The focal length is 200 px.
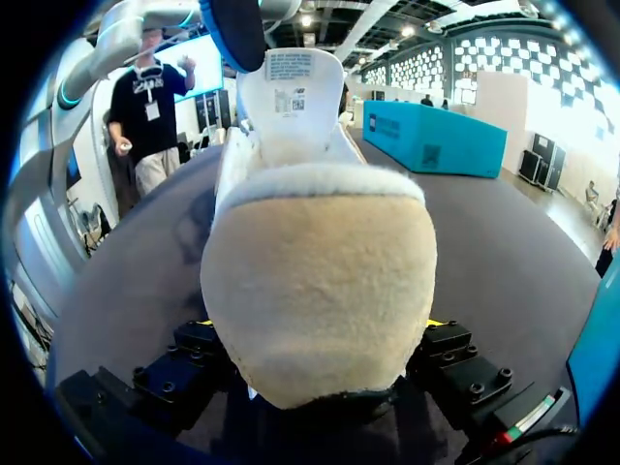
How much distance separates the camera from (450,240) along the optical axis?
19.9 centimetres

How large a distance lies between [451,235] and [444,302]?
0.336 feet

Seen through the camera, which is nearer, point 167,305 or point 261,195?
point 261,195

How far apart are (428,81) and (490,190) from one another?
6.442 m

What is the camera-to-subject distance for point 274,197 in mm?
44

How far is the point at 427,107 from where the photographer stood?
0.924 ft

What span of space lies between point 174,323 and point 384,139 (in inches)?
21.83

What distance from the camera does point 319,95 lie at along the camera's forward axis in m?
0.125

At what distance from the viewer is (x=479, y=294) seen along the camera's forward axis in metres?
0.139

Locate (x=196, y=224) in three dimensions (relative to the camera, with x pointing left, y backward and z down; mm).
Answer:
(177, -243, -20)

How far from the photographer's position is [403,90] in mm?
4284

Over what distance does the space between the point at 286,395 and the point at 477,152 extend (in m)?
0.529

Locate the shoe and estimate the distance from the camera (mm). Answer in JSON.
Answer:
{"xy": [320, 282], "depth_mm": 43}

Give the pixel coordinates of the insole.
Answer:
[237,30]

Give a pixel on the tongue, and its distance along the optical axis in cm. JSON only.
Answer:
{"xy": [290, 86], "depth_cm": 11.8}

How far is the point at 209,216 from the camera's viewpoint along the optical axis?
25.8 cm

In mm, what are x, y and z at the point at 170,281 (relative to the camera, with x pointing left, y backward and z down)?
(157, -162, 44)

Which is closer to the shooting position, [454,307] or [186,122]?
[454,307]

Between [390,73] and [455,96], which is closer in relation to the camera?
[455,96]

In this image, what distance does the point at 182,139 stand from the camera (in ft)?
8.696
